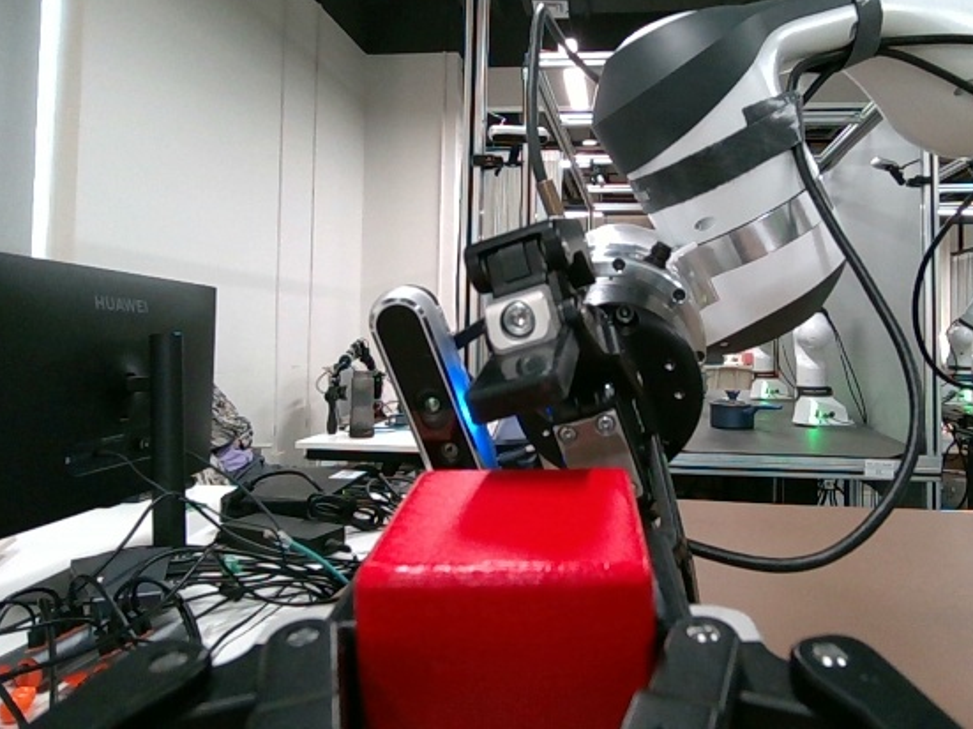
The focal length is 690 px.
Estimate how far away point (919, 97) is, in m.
0.43
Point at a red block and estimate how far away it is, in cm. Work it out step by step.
Pixel: (505, 613)
Opposite edges: (355, 599), (652, 599)
Size in the image = 652 - 355 = 297 px
True size ~ 4.7 cm
Depth = focal length * true size / size in the image = 690 * 4.7 / 297 = 10.9 cm
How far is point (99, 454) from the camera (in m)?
0.88
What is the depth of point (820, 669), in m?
0.10
